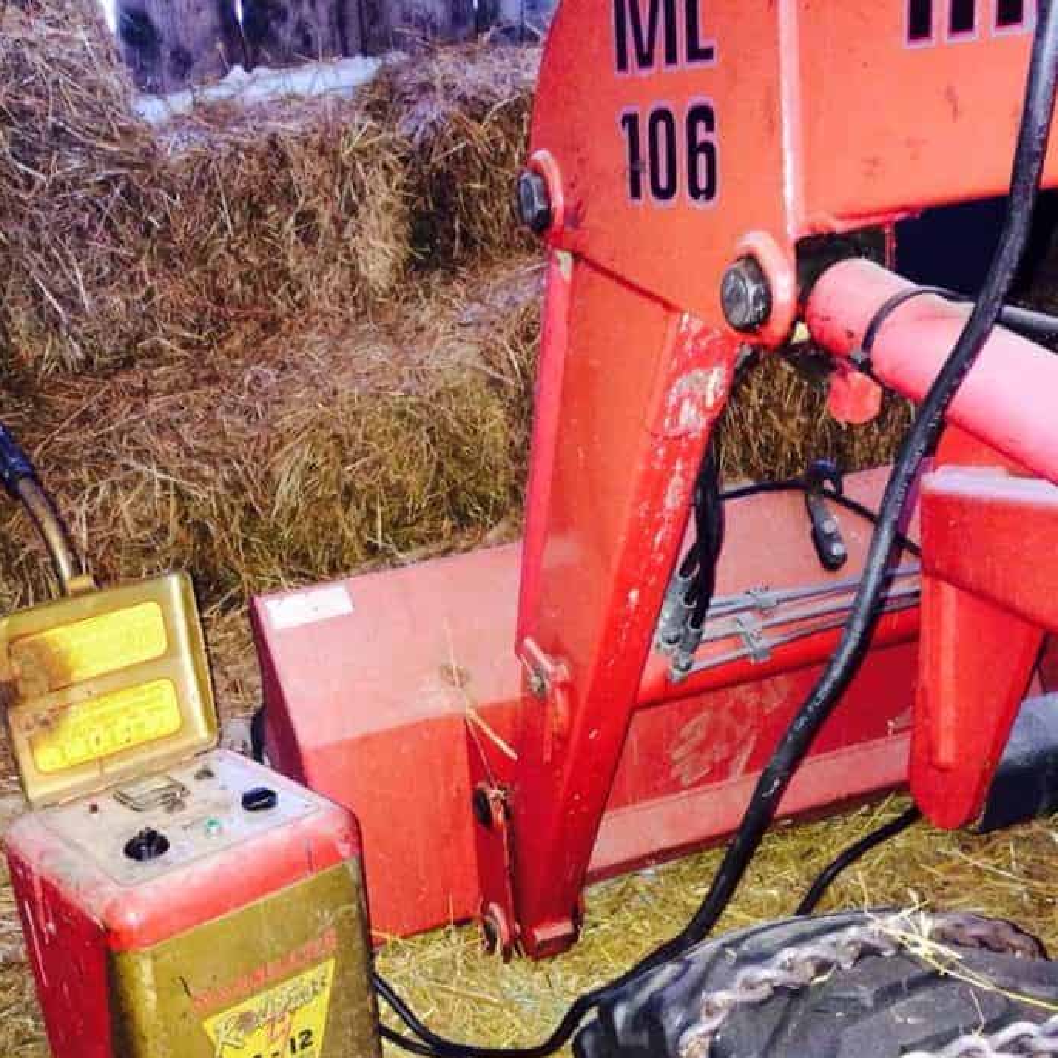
The picture puts the tractor loader bucket at a depth of 3.5 meters.
The distance from the camera to pixel [151, 699] is 2.9 meters.
Seen from the camera, pixel [1038, 898] lies at a depth of 3.8 meters.
